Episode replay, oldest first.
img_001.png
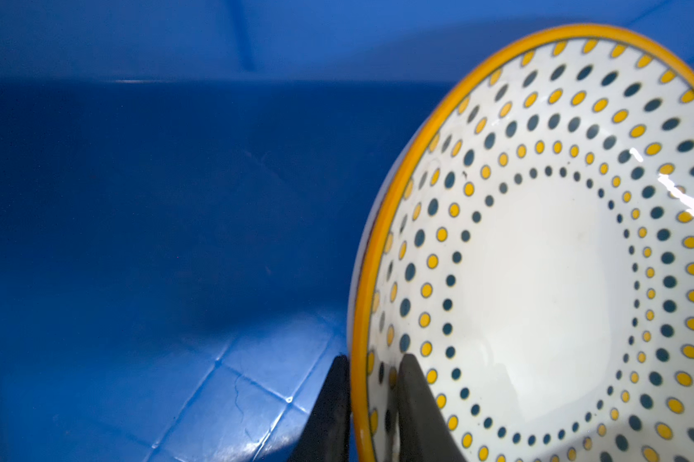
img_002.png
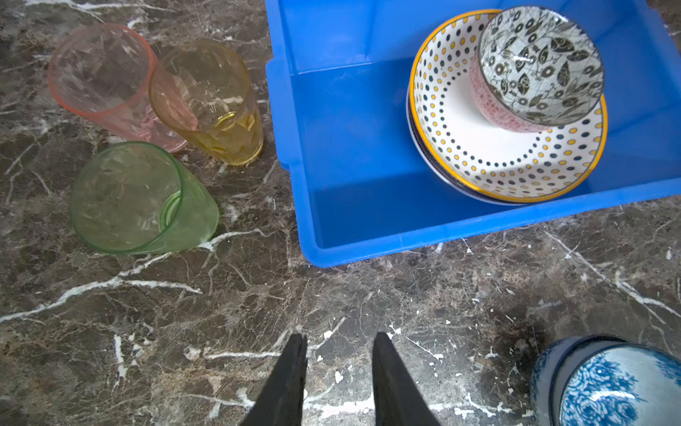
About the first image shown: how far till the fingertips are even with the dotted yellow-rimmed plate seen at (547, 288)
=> 1.7 inches
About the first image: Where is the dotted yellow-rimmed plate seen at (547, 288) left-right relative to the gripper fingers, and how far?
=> right 3.3 inches
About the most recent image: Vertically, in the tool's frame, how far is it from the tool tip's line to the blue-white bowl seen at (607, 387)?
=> down 5.9 inches
